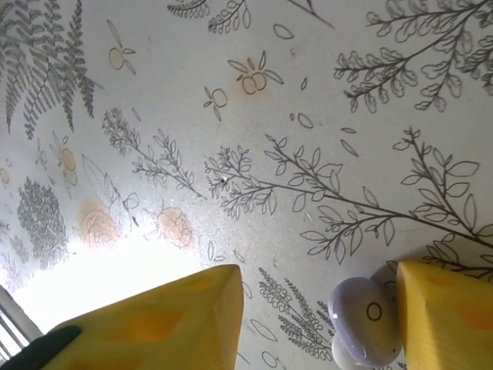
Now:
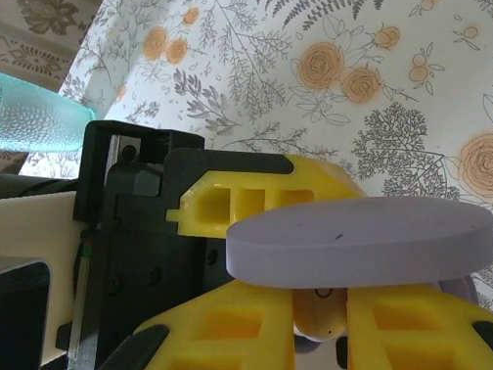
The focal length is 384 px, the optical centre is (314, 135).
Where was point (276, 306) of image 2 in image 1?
on the gripper
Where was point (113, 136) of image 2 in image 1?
out of view
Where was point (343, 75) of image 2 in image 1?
out of view
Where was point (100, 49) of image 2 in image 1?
out of view
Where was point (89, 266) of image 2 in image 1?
out of view
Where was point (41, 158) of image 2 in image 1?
out of view
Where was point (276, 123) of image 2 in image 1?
out of view
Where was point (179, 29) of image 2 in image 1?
out of view
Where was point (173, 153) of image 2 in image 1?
moved
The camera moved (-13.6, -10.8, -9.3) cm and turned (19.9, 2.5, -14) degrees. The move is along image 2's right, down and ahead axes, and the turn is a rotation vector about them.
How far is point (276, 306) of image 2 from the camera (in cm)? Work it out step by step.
In image 1: it moves with the camera, so can't triangulate
Depth ≈ 6.9 cm
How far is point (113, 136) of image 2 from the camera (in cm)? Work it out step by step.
In image 1: out of view, so can't triangulate
Depth ≈ 12.8 cm
